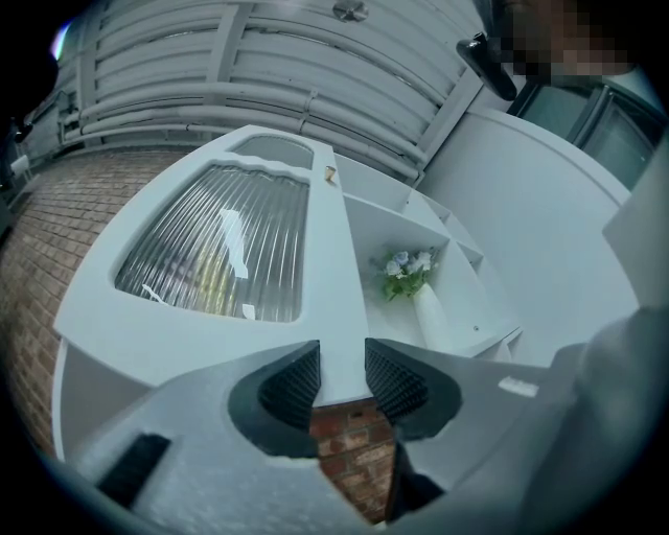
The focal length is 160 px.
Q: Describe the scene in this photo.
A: A gripper with dark, ridged jaws is held in front of a white cabinet that has a ribbed clear panel and open shelves. The cabinet is on a brick-patterned floor beside a pale slatted wall with pipes running along it. Part of a person, with the face blurred out, shows at the top right.
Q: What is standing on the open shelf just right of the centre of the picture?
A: It is a white vase holding flowers with green leaves.
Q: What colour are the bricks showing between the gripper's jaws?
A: Reddish brown
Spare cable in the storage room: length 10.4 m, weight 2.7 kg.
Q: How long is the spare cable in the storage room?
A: The spare cable is 10.4 m long.
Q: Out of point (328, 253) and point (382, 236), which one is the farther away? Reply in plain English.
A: I'd go with point (382, 236).
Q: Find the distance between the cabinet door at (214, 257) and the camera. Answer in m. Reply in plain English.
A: It's 0.125 meters away.
